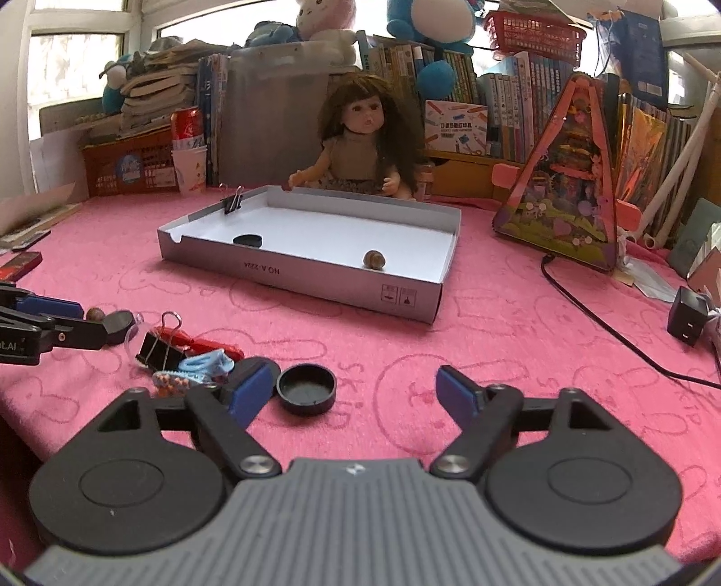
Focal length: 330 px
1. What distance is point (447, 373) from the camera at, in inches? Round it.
5
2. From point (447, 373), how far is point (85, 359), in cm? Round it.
25
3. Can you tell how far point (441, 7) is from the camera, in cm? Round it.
48
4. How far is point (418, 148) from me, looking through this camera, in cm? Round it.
53
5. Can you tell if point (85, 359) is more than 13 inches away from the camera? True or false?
false
